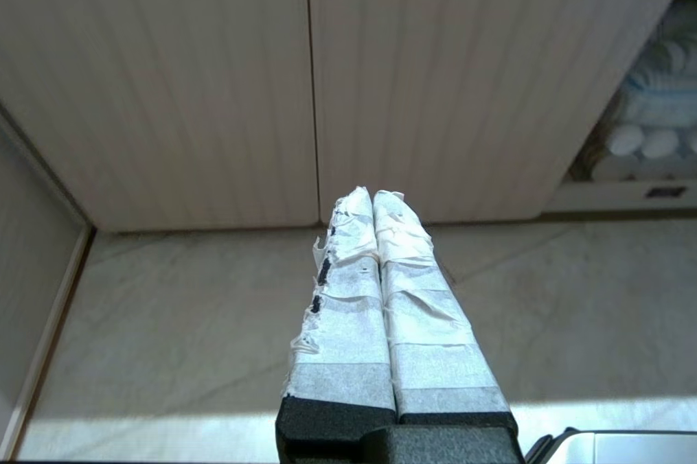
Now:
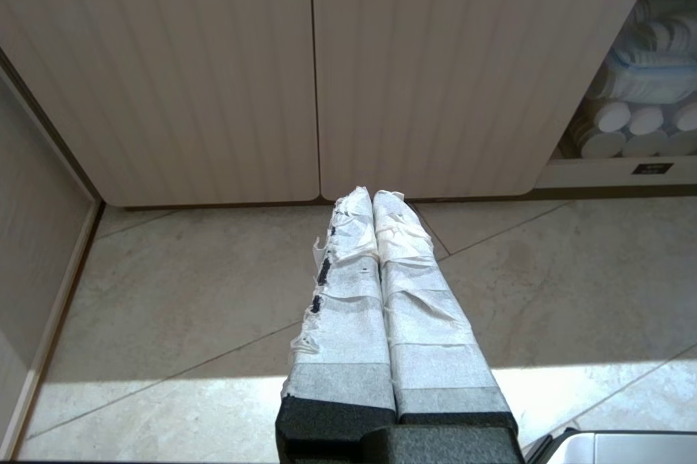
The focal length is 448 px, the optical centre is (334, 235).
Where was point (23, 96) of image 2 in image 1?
[8, 122]
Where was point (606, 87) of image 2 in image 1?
[618, 110]
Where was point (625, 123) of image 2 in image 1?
[638, 145]
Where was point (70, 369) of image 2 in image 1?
[58, 405]
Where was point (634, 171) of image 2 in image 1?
[647, 195]
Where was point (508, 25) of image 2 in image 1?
[519, 52]
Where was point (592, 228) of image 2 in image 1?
[602, 254]
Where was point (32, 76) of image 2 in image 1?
[16, 104]
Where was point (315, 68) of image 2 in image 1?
[314, 95]
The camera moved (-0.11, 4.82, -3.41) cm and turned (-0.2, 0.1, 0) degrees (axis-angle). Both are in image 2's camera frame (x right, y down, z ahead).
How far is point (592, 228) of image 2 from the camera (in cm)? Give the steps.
Match in image 1: (602, 254)
Lens distortion: small
Corrected for the turn = (602, 254) rotated by (0.2, -0.1, 0) degrees = (601, 252)
Disparity in y = 252 - 228 = 24 px
Pixels from centre = 252 - 235 = 17 px
Depth = (focal length * move down - pixels from centre * move ahead) / disparity = (448 * 4.82 - 17 * (-3.41)) / 24 = (2159.36 - (-57.97)) / 24 = 2217.33 / 24 = 92.4 cm
